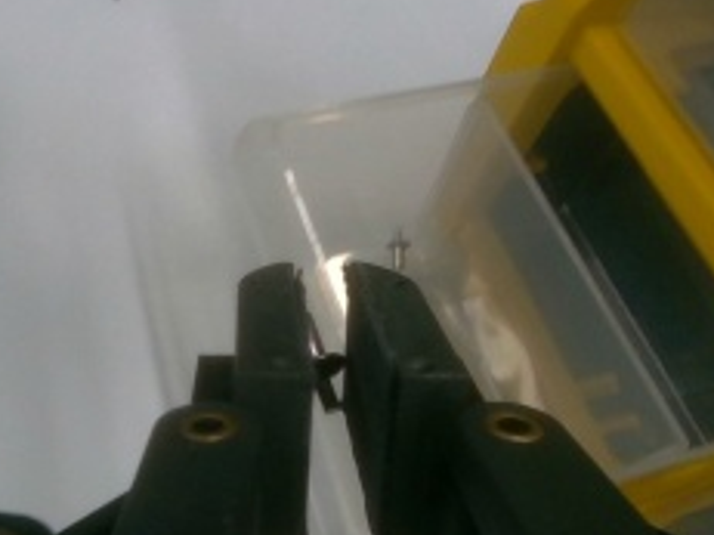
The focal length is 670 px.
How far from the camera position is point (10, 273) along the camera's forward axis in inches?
10.08

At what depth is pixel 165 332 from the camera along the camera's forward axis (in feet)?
0.846

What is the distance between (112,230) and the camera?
0.276 m

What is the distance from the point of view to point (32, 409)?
231 mm

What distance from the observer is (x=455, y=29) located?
386 millimetres

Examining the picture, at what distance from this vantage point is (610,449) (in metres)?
0.194

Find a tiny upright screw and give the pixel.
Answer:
[397,242]

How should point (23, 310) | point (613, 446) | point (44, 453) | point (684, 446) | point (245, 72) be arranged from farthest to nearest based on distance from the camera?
1. point (245, 72)
2. point (23, 310)
3. point (44, 453)
4. point (613, 446)
5. point (684, 446)

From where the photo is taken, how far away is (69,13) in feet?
1.093

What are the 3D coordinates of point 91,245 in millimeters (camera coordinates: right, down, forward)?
(-112, -9, 270)

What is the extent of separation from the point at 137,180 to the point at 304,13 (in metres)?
0.144

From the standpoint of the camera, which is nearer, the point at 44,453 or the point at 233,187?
the point at 44,453

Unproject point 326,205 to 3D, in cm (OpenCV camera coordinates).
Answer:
(-1.2, -2.1, 23.5)

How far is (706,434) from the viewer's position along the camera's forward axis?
0.839ft

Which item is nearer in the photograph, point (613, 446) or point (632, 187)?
point (613, 446)

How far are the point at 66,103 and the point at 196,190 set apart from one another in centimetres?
8.0

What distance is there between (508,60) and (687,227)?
8.0cm

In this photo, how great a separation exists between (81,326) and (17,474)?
0.060 metres
